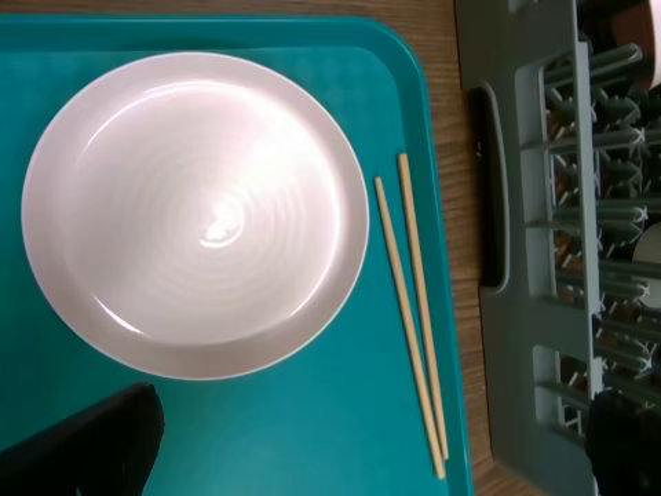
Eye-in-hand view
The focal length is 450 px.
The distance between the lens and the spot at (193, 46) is 26.9 cm.
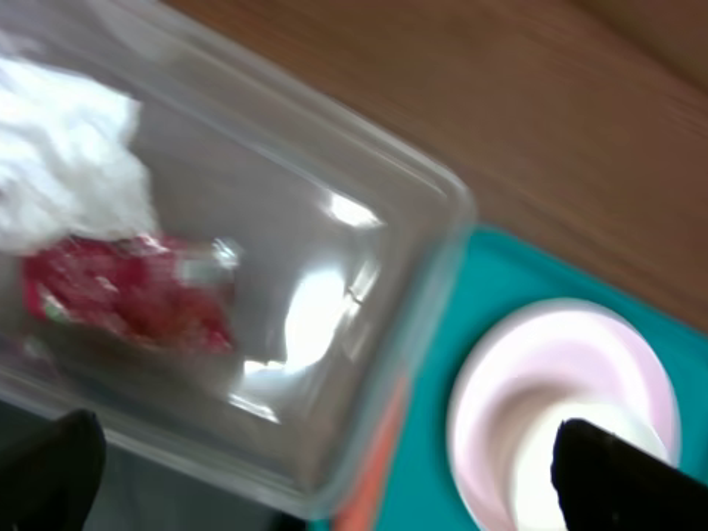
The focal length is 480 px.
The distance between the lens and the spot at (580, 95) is 39.1 cm.
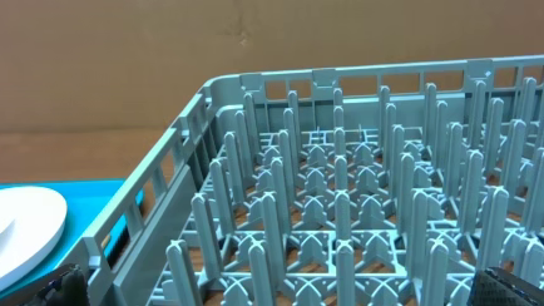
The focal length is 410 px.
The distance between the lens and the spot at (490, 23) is 51.8 cm.
